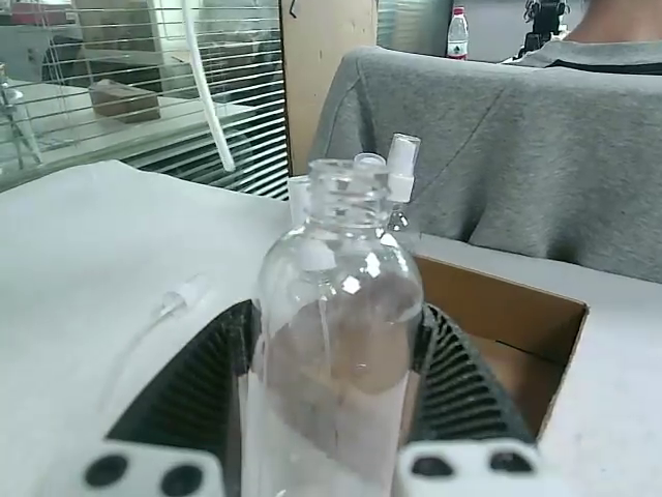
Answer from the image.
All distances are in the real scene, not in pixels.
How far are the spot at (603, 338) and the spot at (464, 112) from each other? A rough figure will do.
Just about 22 cm.
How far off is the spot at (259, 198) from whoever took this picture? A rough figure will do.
Its depth is about 58 cm.
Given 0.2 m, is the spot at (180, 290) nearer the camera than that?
no
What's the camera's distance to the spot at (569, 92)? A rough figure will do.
Roughly 36 cm.
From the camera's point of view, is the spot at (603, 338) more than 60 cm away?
no
